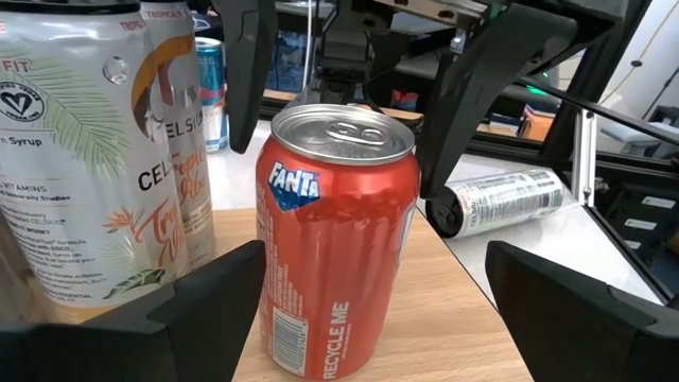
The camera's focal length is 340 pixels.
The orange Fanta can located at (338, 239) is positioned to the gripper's left.
